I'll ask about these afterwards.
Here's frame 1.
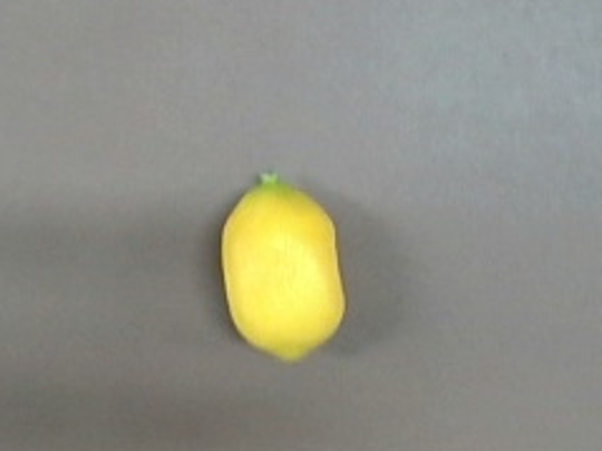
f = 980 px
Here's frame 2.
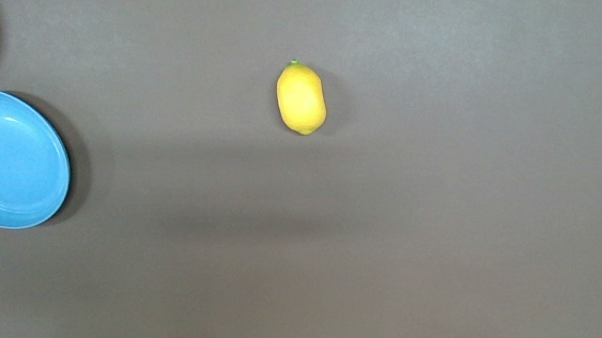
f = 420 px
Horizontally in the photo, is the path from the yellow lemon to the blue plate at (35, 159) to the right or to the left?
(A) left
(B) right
A
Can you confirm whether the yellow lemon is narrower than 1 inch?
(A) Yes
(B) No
B
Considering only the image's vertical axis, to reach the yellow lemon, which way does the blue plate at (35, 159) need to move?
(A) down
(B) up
B
